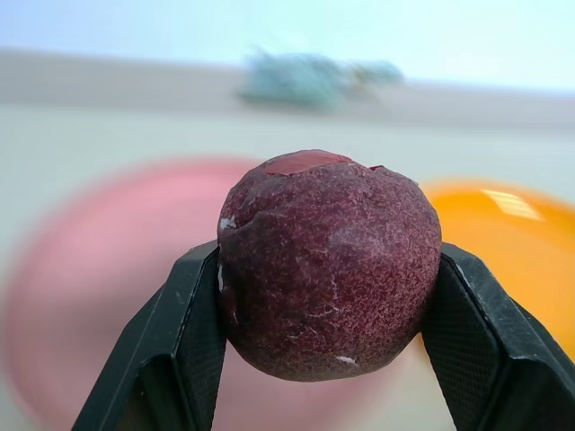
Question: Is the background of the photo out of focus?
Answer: Yes, the background is blurred.

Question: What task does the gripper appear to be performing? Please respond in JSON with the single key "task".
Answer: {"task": "holding a dark red-purple, roundish object above a light surface"}

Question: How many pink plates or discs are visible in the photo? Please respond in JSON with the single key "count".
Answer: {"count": 1}

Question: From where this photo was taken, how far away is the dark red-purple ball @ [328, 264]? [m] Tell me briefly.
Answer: In camera coordinates, the dark red-purple ball @ [328, 264] has a depth of 0.068 meters.

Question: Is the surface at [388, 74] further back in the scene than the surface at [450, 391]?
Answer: yes

